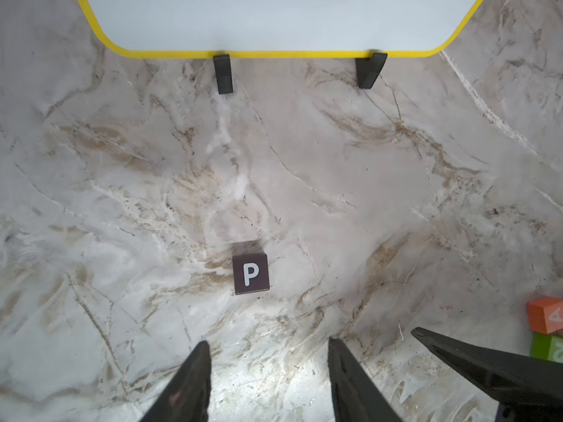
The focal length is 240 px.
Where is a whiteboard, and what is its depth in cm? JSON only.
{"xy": [283, 23], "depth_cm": 18.5}
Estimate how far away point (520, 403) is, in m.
0.162
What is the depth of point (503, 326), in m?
0.266
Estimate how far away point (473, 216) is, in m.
0.261
